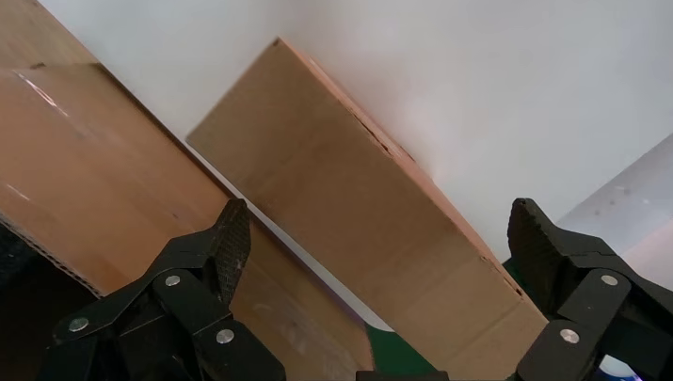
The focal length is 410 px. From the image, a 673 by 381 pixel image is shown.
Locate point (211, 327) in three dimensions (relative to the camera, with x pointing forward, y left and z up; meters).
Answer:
(0.090, 0.027, -0.030)

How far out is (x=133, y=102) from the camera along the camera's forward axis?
41.1cm

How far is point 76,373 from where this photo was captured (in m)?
0.08

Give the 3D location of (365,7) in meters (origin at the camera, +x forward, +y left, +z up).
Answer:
(0.360, -0.026, 0.162)

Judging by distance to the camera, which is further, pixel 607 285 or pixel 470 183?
pixel 470 183

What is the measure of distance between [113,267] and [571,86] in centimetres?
41.1

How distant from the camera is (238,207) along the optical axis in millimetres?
152

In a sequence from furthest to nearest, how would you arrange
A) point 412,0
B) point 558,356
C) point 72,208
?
point 412,0 > point 72,208 > point 558,356

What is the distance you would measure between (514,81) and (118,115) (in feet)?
1.20

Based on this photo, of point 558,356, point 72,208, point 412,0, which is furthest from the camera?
point 412,0

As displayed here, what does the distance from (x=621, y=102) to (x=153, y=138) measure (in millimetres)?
455

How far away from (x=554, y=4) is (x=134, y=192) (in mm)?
387

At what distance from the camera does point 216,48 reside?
0.38 meters

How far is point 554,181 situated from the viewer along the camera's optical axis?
16.71 inches

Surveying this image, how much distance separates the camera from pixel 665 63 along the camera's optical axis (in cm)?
37.7

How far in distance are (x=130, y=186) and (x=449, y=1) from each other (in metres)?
0.30

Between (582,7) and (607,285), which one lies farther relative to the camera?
(582,7)

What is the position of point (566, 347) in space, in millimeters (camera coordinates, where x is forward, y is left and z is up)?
(80, -46, -31)

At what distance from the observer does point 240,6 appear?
0.36 m

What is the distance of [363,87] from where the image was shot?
388mm

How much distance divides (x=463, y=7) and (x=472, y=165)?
0.496 feet

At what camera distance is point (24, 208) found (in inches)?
8.44

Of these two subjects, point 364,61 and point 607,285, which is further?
point 364,61
